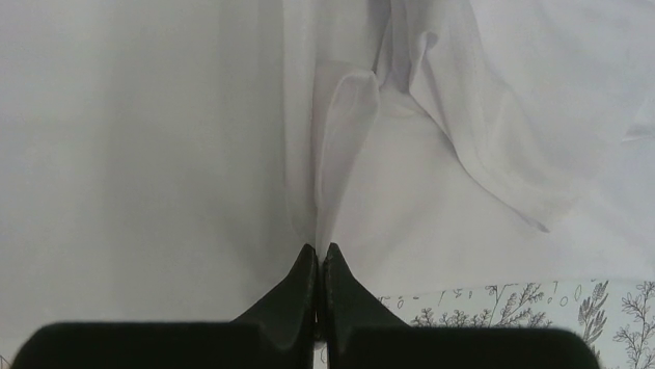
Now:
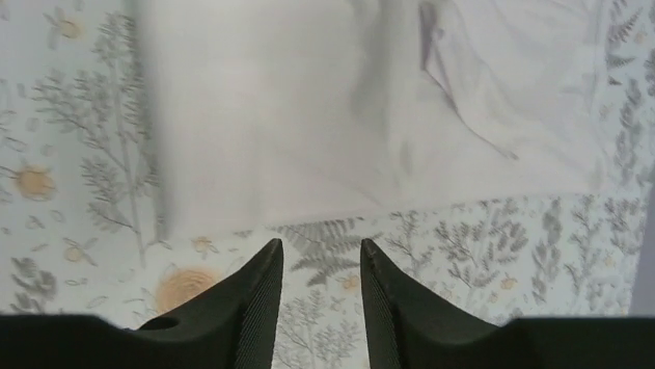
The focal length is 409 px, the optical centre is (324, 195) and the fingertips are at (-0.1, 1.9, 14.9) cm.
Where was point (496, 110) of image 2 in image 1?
[519, 155]
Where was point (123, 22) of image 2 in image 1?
out of view
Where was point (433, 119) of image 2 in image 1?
[420, 167]
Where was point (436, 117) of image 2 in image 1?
[425, 165]
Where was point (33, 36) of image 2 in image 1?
out of view
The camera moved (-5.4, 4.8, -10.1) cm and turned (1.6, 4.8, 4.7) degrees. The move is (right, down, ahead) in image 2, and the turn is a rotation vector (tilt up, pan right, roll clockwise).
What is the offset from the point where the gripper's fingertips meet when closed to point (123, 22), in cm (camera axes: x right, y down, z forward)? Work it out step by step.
Same point in image 1: out of view, so can't triangulate
Depth by eye ~ 23.4 cm
Right of the camera ~ -11.7 cm
Down from the camera ~ -10.0 cm
Offset = (right, down, depth) - fingertips = (-11.7, -10.0, 23.4) - (-0.1, 1.9, 14.9) = (-11.6, -11.9, 8.5) cm
Is that point where the fingertips would close? no
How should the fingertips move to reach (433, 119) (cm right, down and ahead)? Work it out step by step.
Same point in image 1: (420, 167)
Lens distortion: small
Without the rotation = (420, 167) rotated by (-1.6, -4.8, -4.7) degrees = (382, 173)
Disparity in y = 173 - 119 = 54 px
Pixels from centre = 173 - 195 = -22 px
Depth = (focal length * move down - pixels from centre * move ahead) / disparity = (409 * 4.8 - (-22) * (-10.1)) / 54 = (1963.2 - 222.2) / 54 = 1741 / 54 = 32.2 cm
Right of the camera = (x - centre x) * depth / focal length = (433 - 324) * 32.2 / 409 = 8.6 cm
Down from the camera = (y - centre y) * depth / focal length = (119 - 195) * 32.2 / 409 = -6.0 cm
Offset = (right, down, depth) - fingertips = (8.6, -6.0, 32.2) - (-0.1, 1.9, 14.9) = (8.7, -7.9, 17.3) cm
Is that point where the fingertips would close? no
